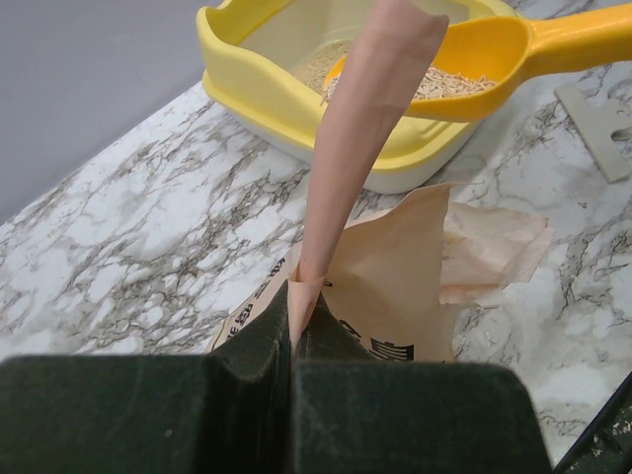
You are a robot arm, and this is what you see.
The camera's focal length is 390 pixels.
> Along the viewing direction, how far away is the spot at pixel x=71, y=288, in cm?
49.1 centimeters.
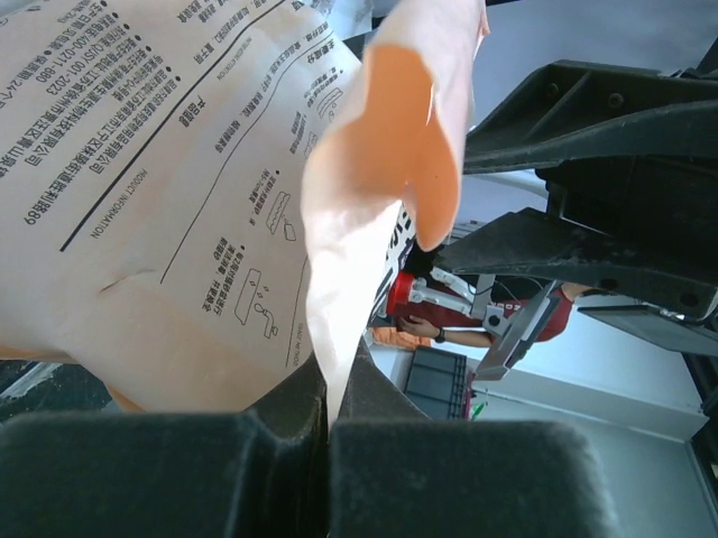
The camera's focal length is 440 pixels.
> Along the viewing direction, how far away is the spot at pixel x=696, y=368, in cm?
234.5 centimeters.
